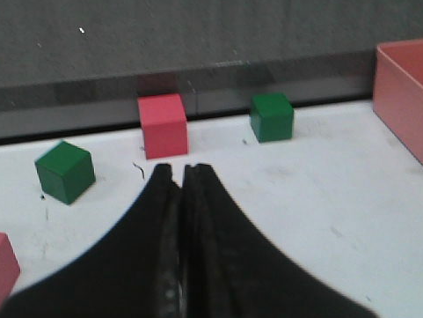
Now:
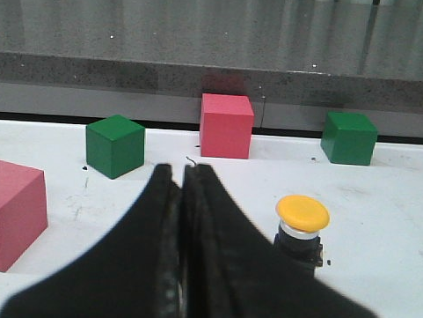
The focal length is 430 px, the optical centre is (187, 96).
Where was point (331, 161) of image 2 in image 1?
[259, 141]
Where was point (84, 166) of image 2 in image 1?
[42, 195]
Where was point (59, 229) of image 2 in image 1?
[31, 272]
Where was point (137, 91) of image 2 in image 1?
[76, 105]
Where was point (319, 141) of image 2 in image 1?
[248, 119]
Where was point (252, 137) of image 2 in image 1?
[190, 129]
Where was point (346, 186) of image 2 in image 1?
[272, 166]
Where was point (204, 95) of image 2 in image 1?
[140, 101]
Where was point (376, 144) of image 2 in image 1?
[297, 111]
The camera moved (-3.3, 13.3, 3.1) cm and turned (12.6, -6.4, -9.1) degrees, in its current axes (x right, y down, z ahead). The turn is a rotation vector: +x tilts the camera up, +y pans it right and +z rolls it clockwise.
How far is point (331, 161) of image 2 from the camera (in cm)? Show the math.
Match in image 1: (259, 141)
Lens distortion: small
With the camera's turn undone = (259, 141) rotated by (-12.6, 6.4, 9.1) degrees = (298, 259)
Disparity in y = 259 - 161 = 98 px
Pixels from centre = 259 - 96 = 163 px
Depth = (focal length * move down - pixels from centre * move ahead) / disparity = (430 * 13.3 - 163 * 3.1) / 98 = (5719 - 505.3) / 98 = 5213.7 / 98 = 53.2 cm
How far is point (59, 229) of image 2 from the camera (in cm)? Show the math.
Match in image 1: (31, 272)
Lens distortion: small
With the camera's turn undone = (31, 272) rotated by (-12.6, 6.4, 9.1) degrees = (34, 358)
Disparity in y = 358 - 229 = 129 px
Pixels from centre = 358 - 96 = 262 px
Depth = (focal length * move down - pixels from centre * move ahead) / disparity = (430 * 13.3 - 262 * 3.1) / 129 = (5719 - 812.2) / 129 = 4906.8 / 129 = 38.0 cm
